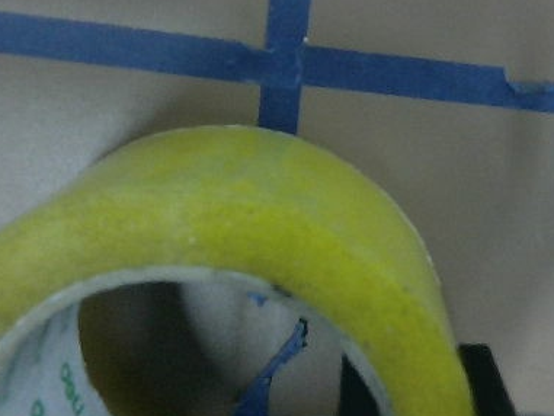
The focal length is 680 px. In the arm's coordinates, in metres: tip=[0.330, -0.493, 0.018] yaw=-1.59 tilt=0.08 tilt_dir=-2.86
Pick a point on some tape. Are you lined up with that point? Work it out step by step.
Tape: at (255, 208)
Going straight down, the gripper lands at: (416, 389)
Offset right in the picture ≈ -0.030 m
Offset up in the picture ≈ 0.056 m
Picture right, in the arm's axes = (cos(yaw), sin(yaw)) = (cos(-1.59), sin(-1.59)) = (-0.019, -1.000)
Picture up, in the arm's axes = (-sin(yaw), cos(yaw)) = (1.000, -0.019)
Move = offset right * picture right + offset up * picture up = -0.030 * (-0.019, -1.000) + 0.056 * (1.000, -0.019) = (0.057, 0.029) m
Goal = tip + move = (0.330, -0.493) + (0.057, 0.029) = (0.387, -0.464) m
Length of the move = sqrt(0.057^2 + 0.029^2) = 0.064 m
Lined up (within 0.02 m)? 0.064 >= 0.02, so no
